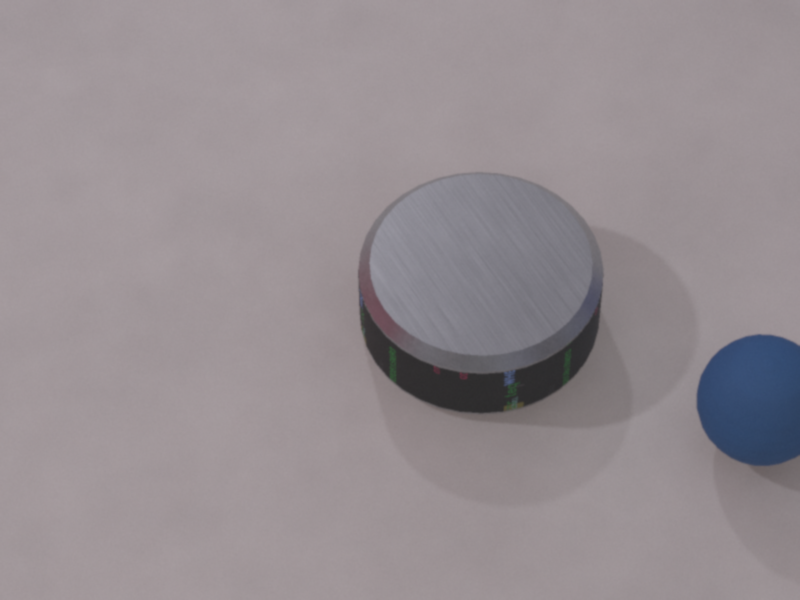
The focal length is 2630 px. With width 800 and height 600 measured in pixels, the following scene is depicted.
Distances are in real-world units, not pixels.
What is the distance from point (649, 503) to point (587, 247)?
3.60 inches

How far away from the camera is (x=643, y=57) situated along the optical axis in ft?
3.304

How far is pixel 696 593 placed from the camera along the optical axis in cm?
87.5

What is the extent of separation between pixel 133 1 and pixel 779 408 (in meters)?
0.316

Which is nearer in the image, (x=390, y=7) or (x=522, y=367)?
(x=522, y=367)

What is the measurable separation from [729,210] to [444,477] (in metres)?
0.155

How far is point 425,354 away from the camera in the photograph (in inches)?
35.09

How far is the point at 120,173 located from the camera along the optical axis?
38.47 inches

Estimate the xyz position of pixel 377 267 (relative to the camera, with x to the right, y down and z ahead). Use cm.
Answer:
(-0.8, -1.1, 90.9)

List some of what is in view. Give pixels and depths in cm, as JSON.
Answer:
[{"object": "ball", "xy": [753, 400], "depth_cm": 87.0}]

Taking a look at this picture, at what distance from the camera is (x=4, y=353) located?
3.057 ft

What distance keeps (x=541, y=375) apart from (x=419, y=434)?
4.8 cm

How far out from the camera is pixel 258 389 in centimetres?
92.2

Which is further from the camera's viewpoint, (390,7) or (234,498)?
(390,7)

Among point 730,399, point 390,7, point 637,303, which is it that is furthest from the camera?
point 390,7

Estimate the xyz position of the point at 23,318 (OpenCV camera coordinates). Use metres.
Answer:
(-0.134, 0.007, 0.940)

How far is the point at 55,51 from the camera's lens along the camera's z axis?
1.011m

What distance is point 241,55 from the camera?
39.73 inches
